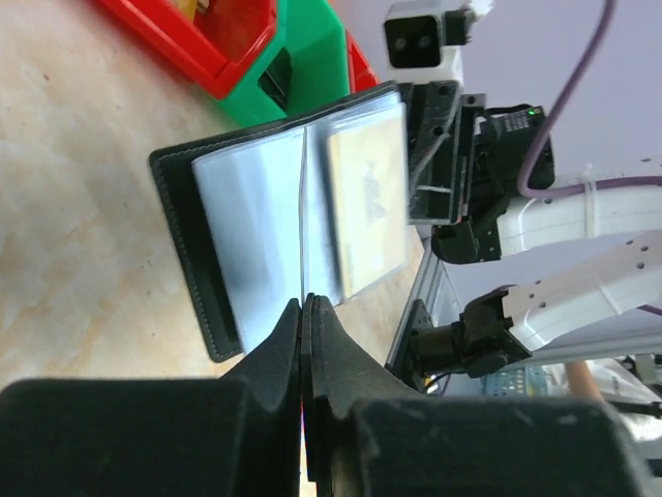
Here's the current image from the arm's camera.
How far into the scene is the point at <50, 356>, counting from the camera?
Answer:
21 cm
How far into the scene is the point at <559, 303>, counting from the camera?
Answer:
50 cm
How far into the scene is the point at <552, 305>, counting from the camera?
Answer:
50 cm
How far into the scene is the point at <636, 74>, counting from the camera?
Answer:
67 cm
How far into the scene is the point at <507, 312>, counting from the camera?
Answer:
54 cm
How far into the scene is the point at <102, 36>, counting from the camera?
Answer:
29 cm
